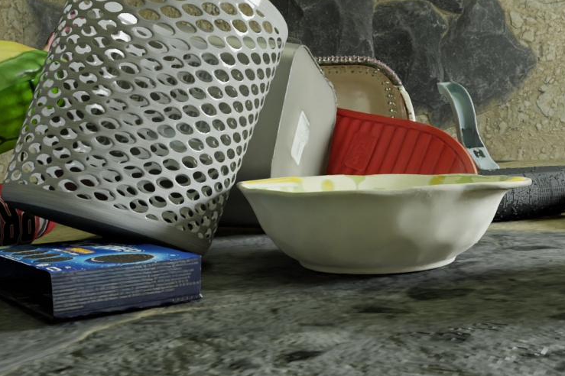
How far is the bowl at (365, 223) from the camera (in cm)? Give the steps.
Edge pixels: (237, 186), (530, 183)
Actual size ~ 20.7 cm
Size in the image = sqrt((530 - 237)**2 + (186 - 183)**2) = 293 px
Focal length ~ 700 px
Distance = focal length * actual size / size in the image = 700 * 20.7 / 293 = 49.5 cm
